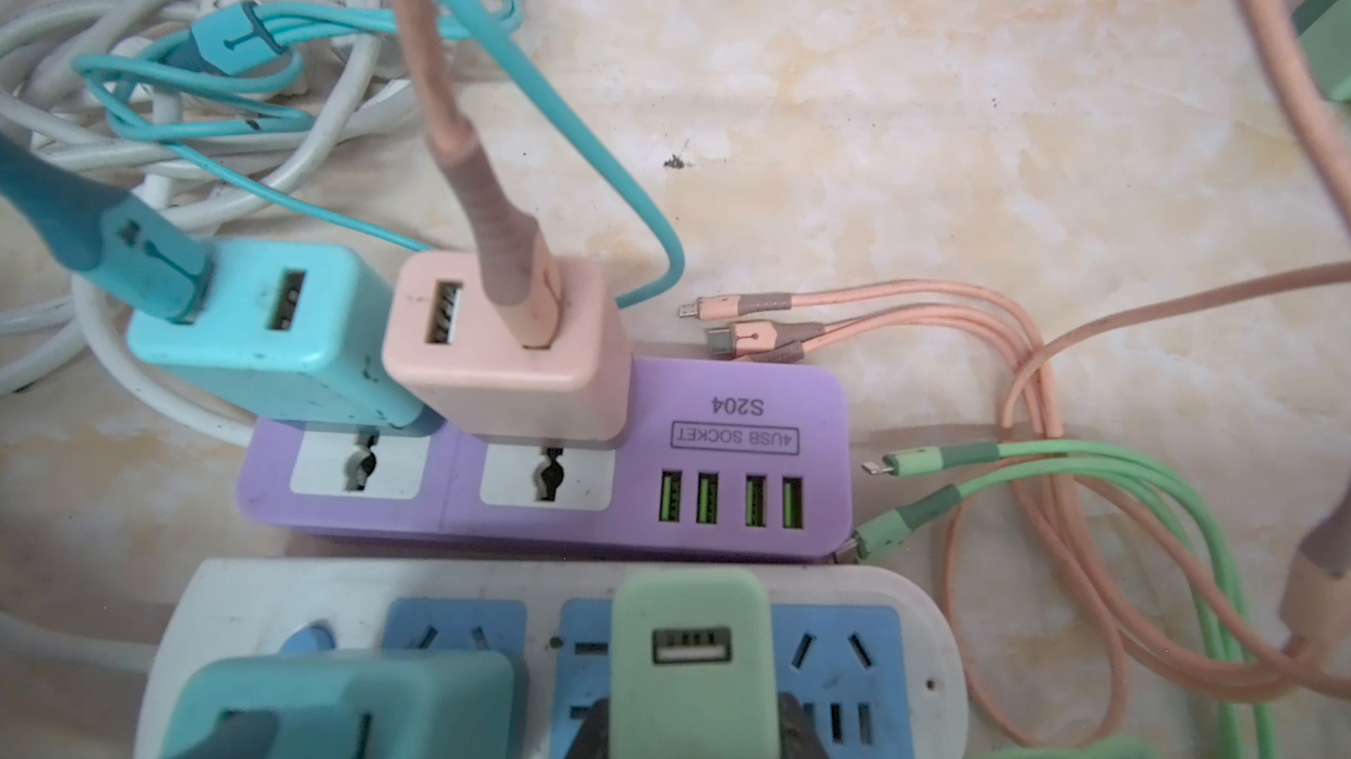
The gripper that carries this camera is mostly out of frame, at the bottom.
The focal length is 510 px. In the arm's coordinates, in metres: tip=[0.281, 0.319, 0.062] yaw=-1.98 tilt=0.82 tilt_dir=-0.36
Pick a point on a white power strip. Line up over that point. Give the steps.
White power strip: pixel (932, 631)
Spot straight below the gripper: (688, 723)
Gap right in the image ≈ 0.057 m
Gap up in the image ≈ 0.015 m
Image right, in the arm's axes = (cos(yaw), sin(yaw)) = (cos(-1.98), sin(-1.98)) = (-0.398, -0.917)
Image up, in the arm's axes = (-sin(yaw), cos(yaw)) = (0.917, -0.398)
Move = gap right × image right + gap up × image up = 0.057 × (-0.398, -0.917) + 0.015 × (0.917, -0.398) = (-0.009, -0.058) m
Goal = tip + move = (0.281, 0.319) + (-0.009, -0.058) = (0.272, 0.261) m
Distance to move = √((-0.009)² + (-0.058)²) = 0.059 m
Lined up already (within 0.02 m)? 0.059 ≥ 0.02, so no
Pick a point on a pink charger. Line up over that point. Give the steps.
Pink charger: pixel (500, 355)
Spot straight below the gripper: (688, 723)
Gap right in the image ≈ -0.033 m
Gap up in the image ≈ 0.058 m
Image right, in the arm's axes = (cos(yaw), sin(yaw)) = (cos(-1.98), sin(-1.98)) = (-0.398, -0.917)
Image up, in the arm's axes = (-sin(yaw), cos(yaw)) = (0.917, -0.398)
Move = gap right × image right + gap up × image up = -0.033 × (-0.398, -0.917) + 0.058 × (0.917, -0.398) = (0.066, 0.007) m
Goal = tip + move = (0.281, 0.319) + (0.066, 0.007) = (0.347, 0.326) m
Distance to move = √(0.066² + 0.007²) = 0.066 m
Lined up already (within 0.02 m)? 0.066 ≥ 0.02, so no
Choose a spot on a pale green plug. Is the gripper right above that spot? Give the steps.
Pale green plug: pixel (691, 678)
Spot straight below the gripper: (688, 723)
Gap right in the image ≈ 0.002 m
Gap up in the image ≈ 0.008 m
Image right, in the arm's axes = (cos(yaw), sin(yaw)) = (cos(-1.98), sin(-1.98)) = (-0.398, -0.917)
Image up, in the arm's axes = (-sin(yaw), cos(yaw)) = (0.917, -0.398)
Move = gap right × image right + gap up × image up = 0.002 × (-0.398, -0.917) + 0.008 × (0.917, -0.398) = (0.007, -0.005) m
Goal = tip + move = (0.281, 0.319) + (0.007, -0.005) = (0.288, 0.314) m
Distance to move = √(0.007² + (-0.005)²) = 0.009 m
Lined up (within 0.02 m)? 0.009 < 0.02, so yes
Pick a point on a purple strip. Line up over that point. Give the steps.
Purple strip: pixel (822, 426)
Spot straight below the gripper: (688, 723)
Gap right in the image ≈ 0.034 m
Gap up in the image ≈ 0.063 m
Image right, in the arm's axes = (cos(yaw), sin(yaw)) = (cos(-1.98), sin(-1.98)) = (-0.398, -0.917)
Image up, in the arm's axes = (-sin(yaw), cos(yaw)) = (0.917, -0.398)
Move = gap right × image right + gap up × image up = 0.034 × (-0.398, -0.917) + 0.063 × (0.917, -0.398) = (0.044, -0.056) m
Goal = tip + move = (0.281, 0.319) + (0.044, -0.056) = (0.325, 0.263) m
Distance to move = √(0.044² + (-0.056)²) = 0.071 m
Lined up already (within 0.02 m)? 0.071 ≥ 0.02, so no
